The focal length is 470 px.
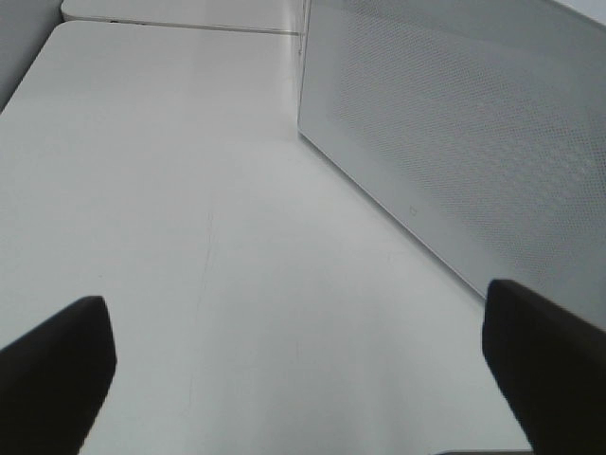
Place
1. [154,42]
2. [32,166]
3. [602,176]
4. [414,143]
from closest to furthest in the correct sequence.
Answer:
[602,176] < [414,143] < [32,166] < [154,42]

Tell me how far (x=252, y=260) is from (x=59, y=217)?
0.618 feet

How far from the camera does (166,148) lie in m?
0.51

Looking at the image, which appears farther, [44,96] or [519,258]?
[44,96]

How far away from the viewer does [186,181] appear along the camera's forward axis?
0.48 meters

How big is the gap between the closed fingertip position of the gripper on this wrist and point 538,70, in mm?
244

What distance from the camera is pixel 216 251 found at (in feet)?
1.40

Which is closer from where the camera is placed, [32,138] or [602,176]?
[602,176]

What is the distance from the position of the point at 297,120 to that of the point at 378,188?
132mm

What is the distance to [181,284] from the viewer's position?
403mm

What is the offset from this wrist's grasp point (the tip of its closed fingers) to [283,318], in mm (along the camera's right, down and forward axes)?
(-15, 60, 267)

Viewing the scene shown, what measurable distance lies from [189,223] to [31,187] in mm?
165

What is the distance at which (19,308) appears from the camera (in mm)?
381

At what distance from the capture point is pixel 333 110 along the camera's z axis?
0.46m

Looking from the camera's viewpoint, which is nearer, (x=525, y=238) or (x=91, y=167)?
(x=525, y=238)

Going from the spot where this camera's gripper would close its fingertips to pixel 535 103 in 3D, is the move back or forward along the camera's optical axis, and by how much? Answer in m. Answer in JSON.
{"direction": "forward", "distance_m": 0.173}

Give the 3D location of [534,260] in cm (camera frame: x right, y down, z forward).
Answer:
(16.9, 3.9, 34.2)

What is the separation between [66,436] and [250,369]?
27.0cm

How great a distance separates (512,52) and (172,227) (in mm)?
316

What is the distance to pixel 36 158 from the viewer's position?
0.49 metres

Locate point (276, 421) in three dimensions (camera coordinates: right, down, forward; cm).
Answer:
(-1.7, 15.3, 33.5)

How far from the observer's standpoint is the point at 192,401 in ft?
1.12

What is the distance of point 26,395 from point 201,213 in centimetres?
37.4

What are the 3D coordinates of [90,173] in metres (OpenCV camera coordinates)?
(-0.216, -0.034, 0.482)

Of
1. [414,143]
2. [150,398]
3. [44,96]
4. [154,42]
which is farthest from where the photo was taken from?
[154,42]

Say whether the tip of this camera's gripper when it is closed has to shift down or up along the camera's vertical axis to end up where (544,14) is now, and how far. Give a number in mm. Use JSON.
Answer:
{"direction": "up", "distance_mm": 140}

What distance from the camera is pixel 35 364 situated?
0.290 feet
